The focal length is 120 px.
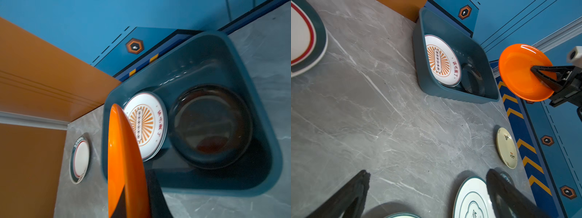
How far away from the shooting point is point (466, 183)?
31.8cm

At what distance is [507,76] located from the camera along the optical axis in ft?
1.060

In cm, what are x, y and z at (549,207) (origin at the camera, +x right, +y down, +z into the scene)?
(50.0, 41.0, 59.1)

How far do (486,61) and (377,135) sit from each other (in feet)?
1.668

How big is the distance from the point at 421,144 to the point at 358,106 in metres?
0.152

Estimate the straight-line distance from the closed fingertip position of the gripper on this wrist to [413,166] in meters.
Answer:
0.178

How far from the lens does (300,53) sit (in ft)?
0.591

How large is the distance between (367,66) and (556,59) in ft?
2.641

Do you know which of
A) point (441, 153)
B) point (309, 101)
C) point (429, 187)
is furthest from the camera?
point (441, 153)

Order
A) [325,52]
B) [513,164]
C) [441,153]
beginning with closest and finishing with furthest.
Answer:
1. [325,52]
2. [441,153]
3. [513,164]

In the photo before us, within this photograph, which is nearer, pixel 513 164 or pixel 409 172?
pixel 409 172

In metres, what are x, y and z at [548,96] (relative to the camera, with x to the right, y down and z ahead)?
(0.265, -0.028, 0.311)

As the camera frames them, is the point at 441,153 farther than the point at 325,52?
Yes

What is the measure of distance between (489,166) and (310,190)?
0.455 metres

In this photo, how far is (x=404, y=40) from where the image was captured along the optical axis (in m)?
0.351

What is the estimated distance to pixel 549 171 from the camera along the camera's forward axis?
0.601 m

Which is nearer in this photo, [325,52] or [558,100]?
[325,52]

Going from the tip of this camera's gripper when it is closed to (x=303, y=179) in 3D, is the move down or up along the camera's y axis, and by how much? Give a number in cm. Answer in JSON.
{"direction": "down", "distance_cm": 3.8}

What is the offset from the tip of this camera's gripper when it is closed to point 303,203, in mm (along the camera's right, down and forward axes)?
(-162, 64, 51)

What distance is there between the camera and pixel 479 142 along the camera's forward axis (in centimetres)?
43.7

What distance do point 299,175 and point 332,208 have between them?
0.167 metres

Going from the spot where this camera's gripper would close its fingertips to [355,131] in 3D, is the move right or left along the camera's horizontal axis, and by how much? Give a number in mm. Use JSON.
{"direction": "left", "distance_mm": 135}

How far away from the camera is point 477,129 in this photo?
1.490 feet

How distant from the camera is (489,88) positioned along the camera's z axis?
1.695ft

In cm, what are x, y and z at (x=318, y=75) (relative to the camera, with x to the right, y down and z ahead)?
(-20.1, -5.3, 19.4)

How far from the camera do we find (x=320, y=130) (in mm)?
175

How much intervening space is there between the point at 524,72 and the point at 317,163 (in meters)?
0.464
